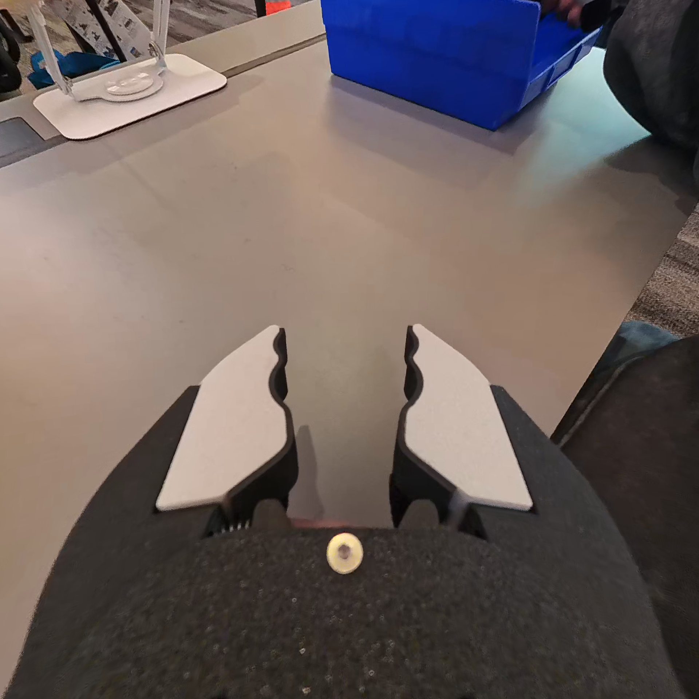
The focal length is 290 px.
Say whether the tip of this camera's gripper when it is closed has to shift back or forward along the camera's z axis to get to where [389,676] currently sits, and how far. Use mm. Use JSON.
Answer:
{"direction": "back", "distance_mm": 106}

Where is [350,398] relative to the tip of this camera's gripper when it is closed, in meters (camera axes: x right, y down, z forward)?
(0.002, 0.042, 0.049)

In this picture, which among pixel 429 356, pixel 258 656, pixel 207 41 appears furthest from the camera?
pixel 207 41

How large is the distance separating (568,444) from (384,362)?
0.14 meters

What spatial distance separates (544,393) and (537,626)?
0.589 feet

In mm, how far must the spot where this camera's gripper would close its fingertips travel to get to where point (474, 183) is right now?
258

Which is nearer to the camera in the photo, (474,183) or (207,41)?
(474,183)

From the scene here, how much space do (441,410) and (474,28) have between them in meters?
0.40

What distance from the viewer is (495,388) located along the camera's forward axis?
8.9 centimetres

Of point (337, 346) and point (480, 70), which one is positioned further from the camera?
point (480, 70)

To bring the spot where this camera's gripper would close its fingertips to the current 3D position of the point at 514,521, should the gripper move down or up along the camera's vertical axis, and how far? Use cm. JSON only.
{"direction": "down", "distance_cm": 4.3}

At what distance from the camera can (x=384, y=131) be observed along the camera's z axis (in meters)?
0.35

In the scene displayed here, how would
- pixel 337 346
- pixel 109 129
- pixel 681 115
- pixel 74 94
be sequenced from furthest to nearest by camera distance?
pixel 74 94
pixel 109 129
pixel 681 115
pixel 337 346

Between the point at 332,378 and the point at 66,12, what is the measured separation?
100.90 inches

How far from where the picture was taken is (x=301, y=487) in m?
0.17

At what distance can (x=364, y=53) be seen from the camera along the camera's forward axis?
0.38 m

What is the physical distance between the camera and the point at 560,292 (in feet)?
0.75

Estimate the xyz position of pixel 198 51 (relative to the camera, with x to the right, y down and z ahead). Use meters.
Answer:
(-0.248, -0.492, 0.484)

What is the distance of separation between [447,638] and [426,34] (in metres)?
0.48

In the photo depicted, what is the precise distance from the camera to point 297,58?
1.525ft

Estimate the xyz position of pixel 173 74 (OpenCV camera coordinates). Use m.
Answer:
(-0.260, -0.406, 0.433)

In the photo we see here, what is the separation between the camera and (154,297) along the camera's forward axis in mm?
236

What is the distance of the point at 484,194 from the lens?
29.0 centimetres

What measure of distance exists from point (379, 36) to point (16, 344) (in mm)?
485

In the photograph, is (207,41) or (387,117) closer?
(387,117)

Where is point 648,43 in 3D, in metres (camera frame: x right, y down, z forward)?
(0.259, -0.265, 0.254)

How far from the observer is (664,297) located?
1.04 meters
